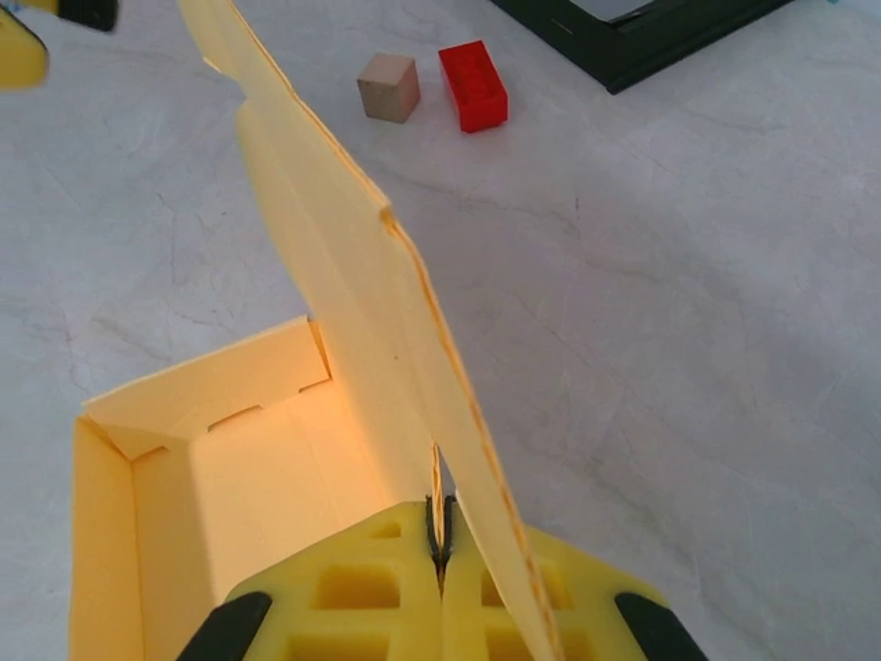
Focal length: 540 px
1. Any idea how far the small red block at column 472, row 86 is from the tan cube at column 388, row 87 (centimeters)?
I'd say 5.4 cm.
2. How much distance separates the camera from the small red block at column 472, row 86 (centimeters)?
About 34.8 cm from the camera.
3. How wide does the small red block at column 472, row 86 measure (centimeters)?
Probably around 3.3 cm.
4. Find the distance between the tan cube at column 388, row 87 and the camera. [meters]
0.350 m or so.
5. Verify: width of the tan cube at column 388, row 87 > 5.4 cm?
no
